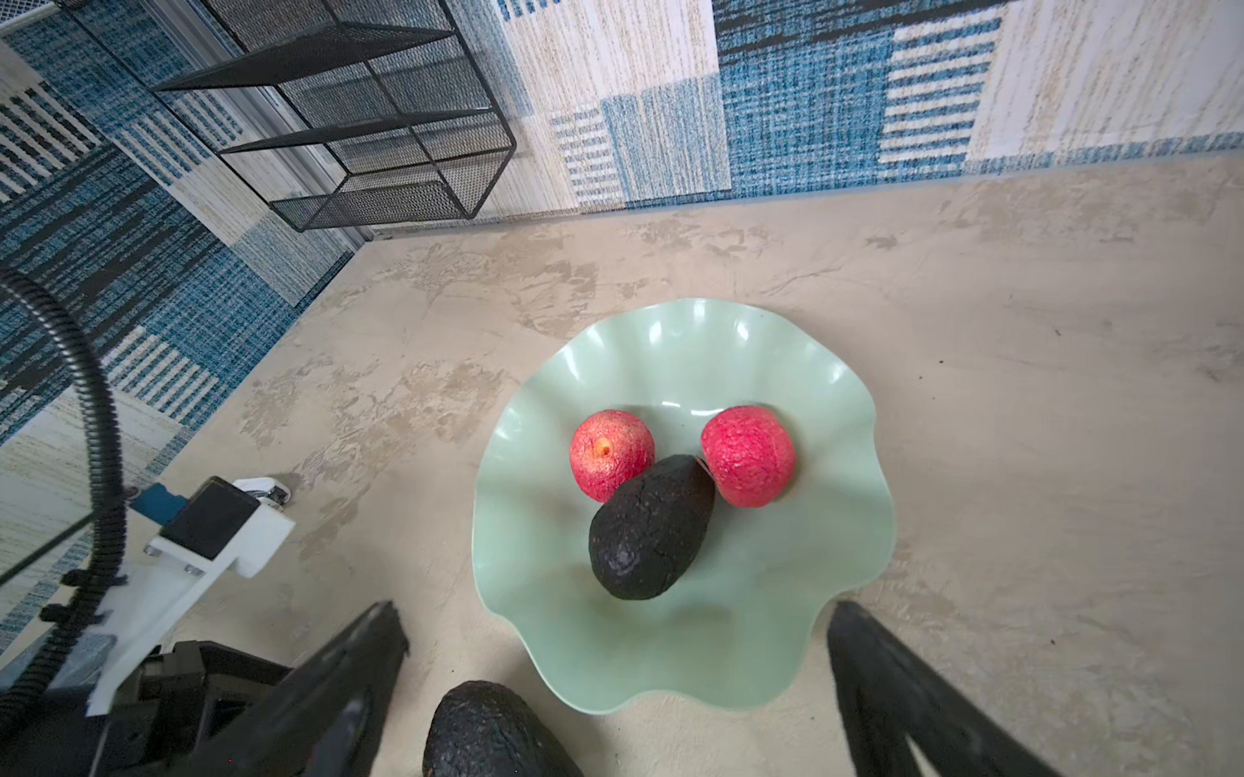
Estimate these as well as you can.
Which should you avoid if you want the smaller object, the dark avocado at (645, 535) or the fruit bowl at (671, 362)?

the fruit bowl

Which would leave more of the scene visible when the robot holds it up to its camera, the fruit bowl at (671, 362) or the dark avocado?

the dark avocado

